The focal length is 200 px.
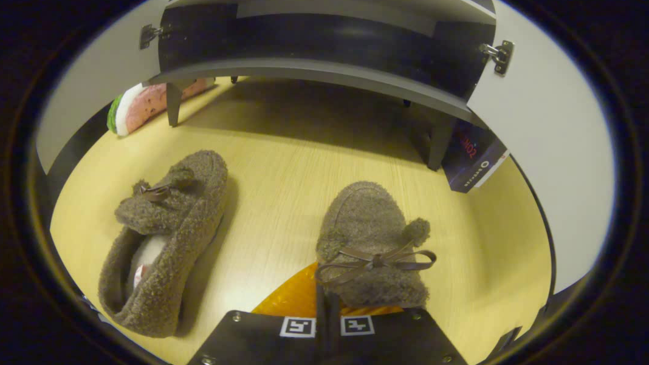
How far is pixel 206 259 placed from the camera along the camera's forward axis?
0.148 m

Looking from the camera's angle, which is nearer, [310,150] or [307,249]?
[307,249]

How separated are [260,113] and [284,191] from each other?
0.651 ft

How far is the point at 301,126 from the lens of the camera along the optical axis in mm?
305

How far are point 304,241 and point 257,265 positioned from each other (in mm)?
52

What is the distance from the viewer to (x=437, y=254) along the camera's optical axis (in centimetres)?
18.0

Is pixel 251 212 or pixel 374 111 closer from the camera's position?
pixel 251 212

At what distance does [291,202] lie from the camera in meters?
0.206

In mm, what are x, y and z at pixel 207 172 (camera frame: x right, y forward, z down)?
(-106, 154, -10)

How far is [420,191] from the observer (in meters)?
0.242

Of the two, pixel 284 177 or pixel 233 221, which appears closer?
pixel 233 221

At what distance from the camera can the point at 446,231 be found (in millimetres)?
203

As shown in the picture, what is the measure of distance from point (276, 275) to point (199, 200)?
3.88 inches

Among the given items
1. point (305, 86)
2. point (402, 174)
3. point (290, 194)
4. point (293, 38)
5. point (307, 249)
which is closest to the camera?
point (307, 249)

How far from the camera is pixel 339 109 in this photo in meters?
0.364

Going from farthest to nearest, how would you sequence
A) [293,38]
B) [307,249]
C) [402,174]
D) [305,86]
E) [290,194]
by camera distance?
[305,86] > [293,38] > [402,174] > [290,194] > [307,249]

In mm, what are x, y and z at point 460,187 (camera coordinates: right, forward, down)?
(206, 244, 9)

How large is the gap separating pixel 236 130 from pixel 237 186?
0.415 feet

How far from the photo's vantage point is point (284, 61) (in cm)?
19.6

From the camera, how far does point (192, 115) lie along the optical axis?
11.68 inches

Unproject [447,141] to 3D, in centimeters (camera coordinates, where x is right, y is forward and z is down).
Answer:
(17.7, 23.6, -6.7)

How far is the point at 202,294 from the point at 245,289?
0.045 m

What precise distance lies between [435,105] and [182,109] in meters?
0.456
